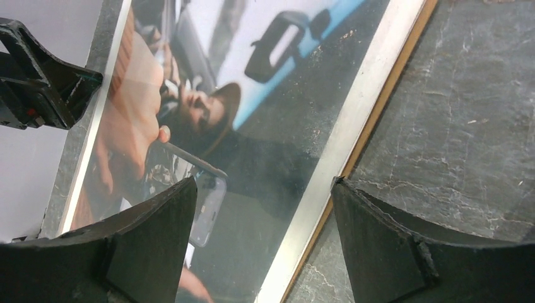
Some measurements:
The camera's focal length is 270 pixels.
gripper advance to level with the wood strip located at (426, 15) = 64 mm
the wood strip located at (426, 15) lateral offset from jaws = 86 mm right
